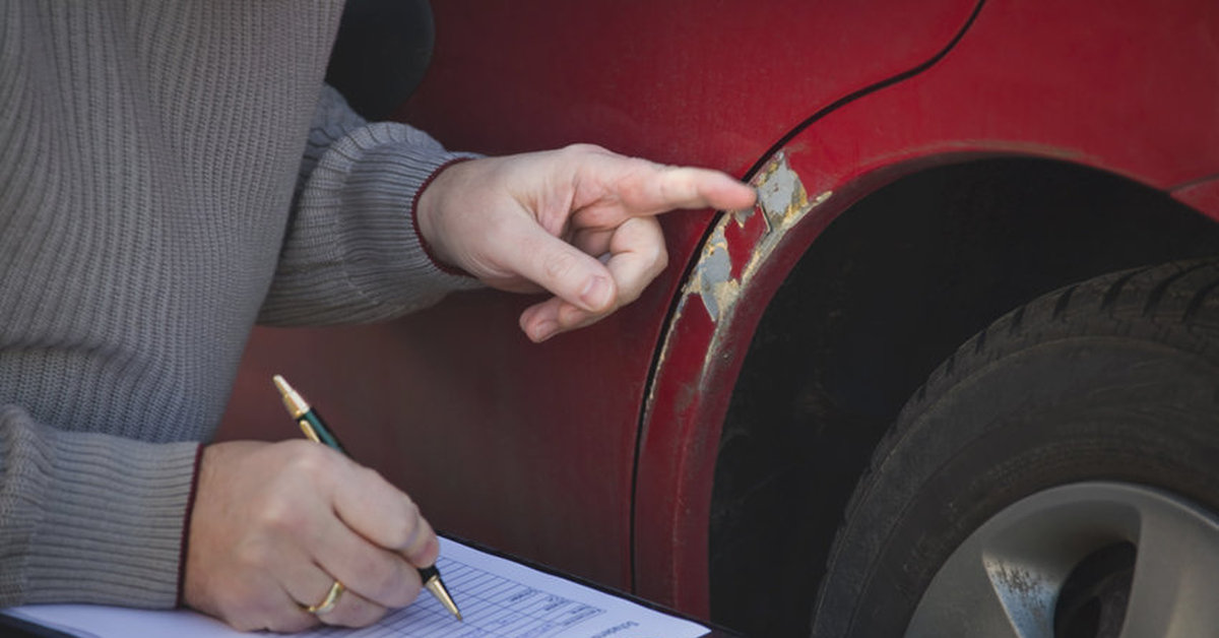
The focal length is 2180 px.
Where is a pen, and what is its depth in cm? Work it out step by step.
Position in the image: (330, 441)
Opposite edges: (276, 375), (459, 619)
Apparent size = √((459 − 276)² + (619 − 375)²) = 305 px
Real size ≈ 13.3 cm
Distance = focal length × real size / apparent size = 2180 × 13.3 / 305 = 95.1 cm
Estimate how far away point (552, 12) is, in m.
0.996
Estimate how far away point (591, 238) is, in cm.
101.1
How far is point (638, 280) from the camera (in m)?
0.959
